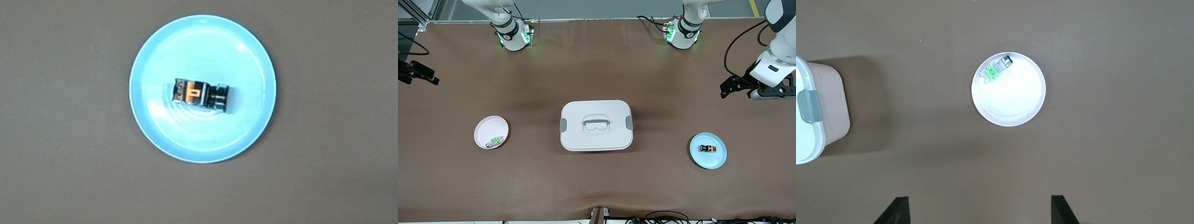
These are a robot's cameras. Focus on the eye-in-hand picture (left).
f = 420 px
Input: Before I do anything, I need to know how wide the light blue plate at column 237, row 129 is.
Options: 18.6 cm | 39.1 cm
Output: 18.6 cm
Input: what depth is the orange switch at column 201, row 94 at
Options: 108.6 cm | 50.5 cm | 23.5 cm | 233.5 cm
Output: 50.5 cm
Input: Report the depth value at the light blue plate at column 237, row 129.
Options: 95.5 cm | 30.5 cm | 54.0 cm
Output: 54.0 cm
